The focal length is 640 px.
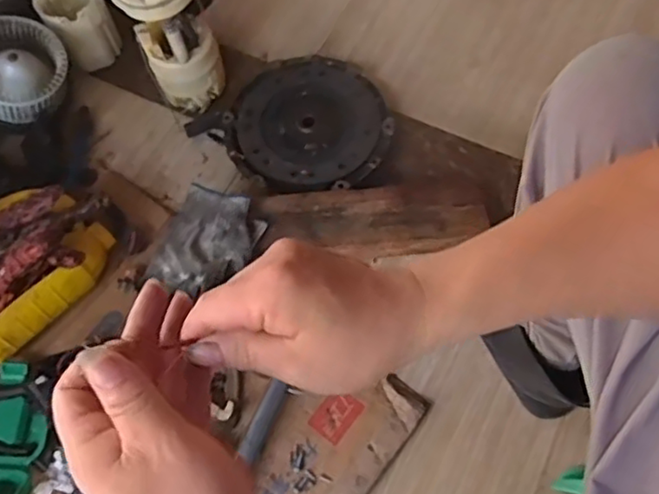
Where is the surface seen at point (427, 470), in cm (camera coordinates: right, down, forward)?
(12.1, 27.6, 79.6)

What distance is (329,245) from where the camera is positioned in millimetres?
861

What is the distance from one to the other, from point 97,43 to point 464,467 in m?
0.85

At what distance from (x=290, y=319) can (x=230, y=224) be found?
545 millimetres

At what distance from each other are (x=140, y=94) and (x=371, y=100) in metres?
0.39

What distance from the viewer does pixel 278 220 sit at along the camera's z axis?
0.86 metres

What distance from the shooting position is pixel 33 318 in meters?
0.82

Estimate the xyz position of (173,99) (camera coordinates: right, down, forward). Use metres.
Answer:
(-0.248, -0.235, 1.020)

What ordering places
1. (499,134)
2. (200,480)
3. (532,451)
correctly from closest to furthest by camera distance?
(200,480) < (532,451) < (499,134)

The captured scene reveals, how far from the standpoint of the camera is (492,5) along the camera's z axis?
1051 mm

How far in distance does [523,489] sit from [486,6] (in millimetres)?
740

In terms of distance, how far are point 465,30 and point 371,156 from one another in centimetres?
28.6

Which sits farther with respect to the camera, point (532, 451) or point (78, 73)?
point (78, 73)

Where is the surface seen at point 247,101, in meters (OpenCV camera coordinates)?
(-0.126, -0.223, 0.985)

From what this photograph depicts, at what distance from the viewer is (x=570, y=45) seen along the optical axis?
100.9 cm

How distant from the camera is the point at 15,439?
815 mm

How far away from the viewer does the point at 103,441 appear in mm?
299

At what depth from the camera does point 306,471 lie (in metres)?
0.80

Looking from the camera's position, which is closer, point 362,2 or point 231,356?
point 231,356

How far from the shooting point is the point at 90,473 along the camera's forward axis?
29.1 cm

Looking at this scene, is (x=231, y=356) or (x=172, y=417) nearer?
(x=172, y=417)

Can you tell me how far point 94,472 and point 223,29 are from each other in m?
0.94

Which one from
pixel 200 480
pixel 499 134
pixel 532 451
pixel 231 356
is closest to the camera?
pixel 200 480
